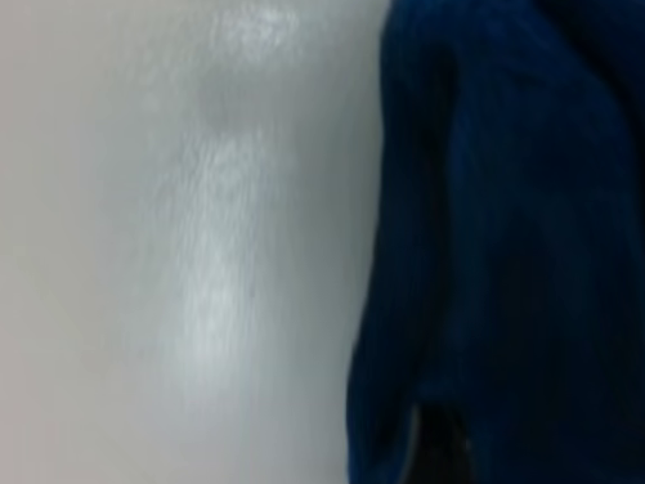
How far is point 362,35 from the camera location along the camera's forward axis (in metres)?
0.137

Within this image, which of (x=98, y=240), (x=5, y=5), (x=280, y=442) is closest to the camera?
(x=5, y=5)

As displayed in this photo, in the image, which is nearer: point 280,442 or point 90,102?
point 90,102

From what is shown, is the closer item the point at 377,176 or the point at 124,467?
the point at 377,176

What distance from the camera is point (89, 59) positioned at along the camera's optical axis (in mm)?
136

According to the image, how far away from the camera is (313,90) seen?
14.1 cm

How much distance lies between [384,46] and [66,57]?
0.055 meters

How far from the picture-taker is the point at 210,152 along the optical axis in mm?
147

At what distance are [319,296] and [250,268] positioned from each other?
0.053 ft

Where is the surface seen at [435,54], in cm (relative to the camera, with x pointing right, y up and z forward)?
(1.9, 3.2, 13.4)

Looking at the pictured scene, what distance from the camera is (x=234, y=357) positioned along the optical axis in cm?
17.1

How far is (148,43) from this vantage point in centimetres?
13.5

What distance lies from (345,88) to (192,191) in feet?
0.116

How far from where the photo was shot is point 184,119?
0.469ft

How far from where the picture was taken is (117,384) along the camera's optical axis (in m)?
0.173

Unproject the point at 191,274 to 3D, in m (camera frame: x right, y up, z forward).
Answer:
(-0.027, -0.007, 0.160)

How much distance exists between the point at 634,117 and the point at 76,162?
0.100 metres
